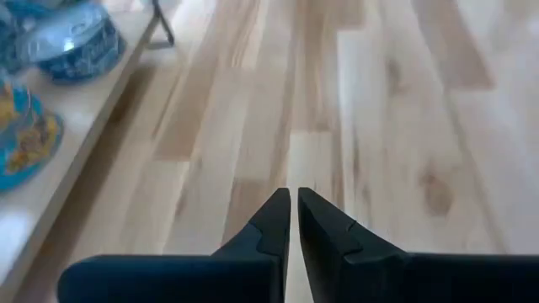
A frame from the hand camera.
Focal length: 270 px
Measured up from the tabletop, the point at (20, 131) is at 0.074 metres.
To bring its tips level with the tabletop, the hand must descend 0.093 metres.
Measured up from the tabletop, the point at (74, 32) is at 0.077 metres.
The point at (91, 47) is 0.068 metres above the tabletop.
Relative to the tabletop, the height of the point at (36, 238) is 0.038 metres.
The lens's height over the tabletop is 0.196 metres.
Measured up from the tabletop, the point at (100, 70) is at 0.049 metres.
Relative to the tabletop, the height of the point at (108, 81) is 0.044 metres.
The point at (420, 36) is 0.000 metres above the tabletop.
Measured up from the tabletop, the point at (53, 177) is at 0.044 metres.
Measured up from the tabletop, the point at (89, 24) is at 0.077 metres.
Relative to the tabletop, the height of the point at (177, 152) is 0.000 metres.
